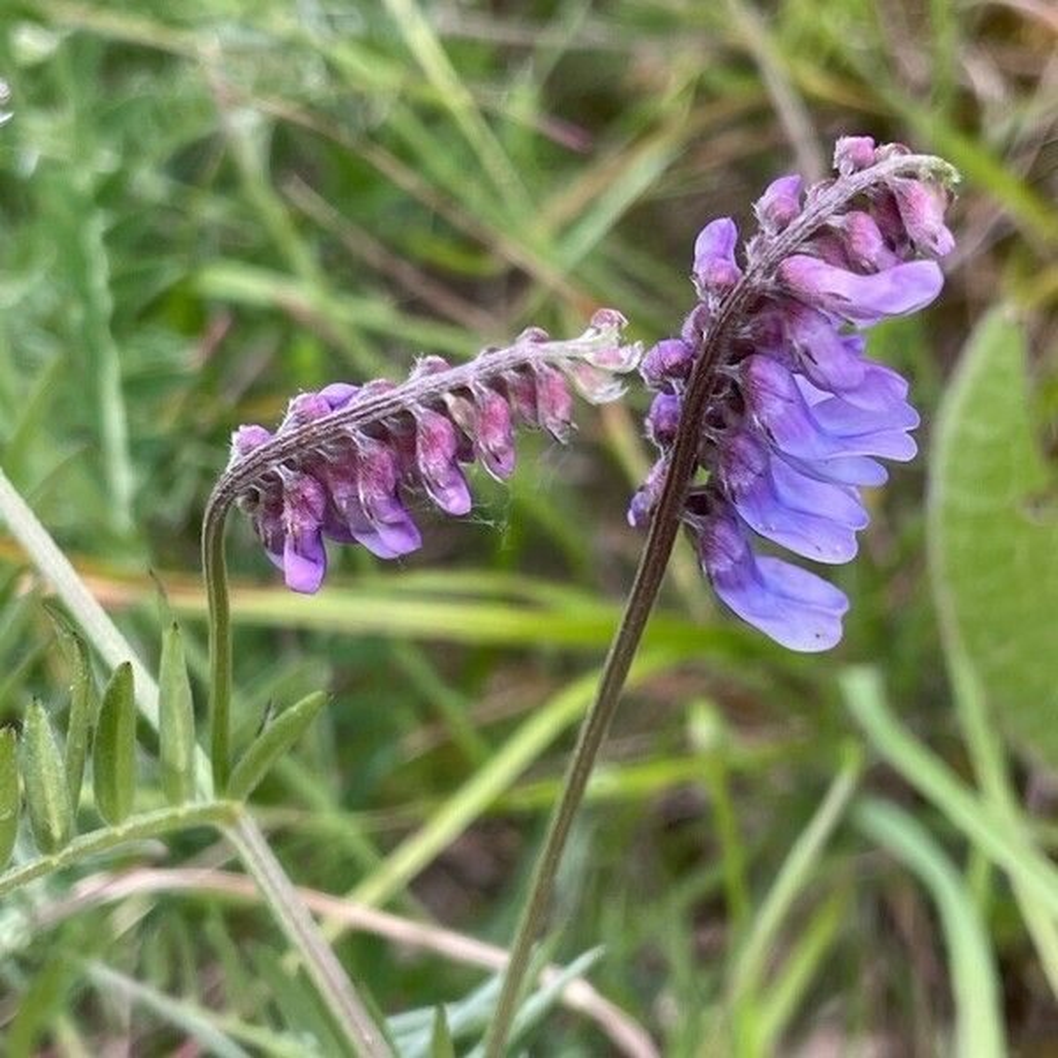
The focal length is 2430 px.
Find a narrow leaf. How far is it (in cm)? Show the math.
Location: (78, 700)
Edges: (57, 607), (76, 810)
Size in the image = sqrt((76 - 57)^2 + (810 - 607)^2) = 204 px
Real size: about 1.7 cm
Depth = focal length * real size / size in the image = 2430 * 1.7 / 204 = 20.2 cm
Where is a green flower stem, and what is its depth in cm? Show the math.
Location: (217, 648)
Edges: (210, 506), (221, 789)
Size in the image = sqrt((221 - 210)^2 + (789 - 506)^2) = 283 px
Real size: about 2.3 cm
Depth = focal length * real size / size in the image = 2430 * 2.3 / 283 = 19.7 cm
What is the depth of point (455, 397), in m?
0.185
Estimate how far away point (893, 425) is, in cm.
18.0
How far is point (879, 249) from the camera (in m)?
0.173
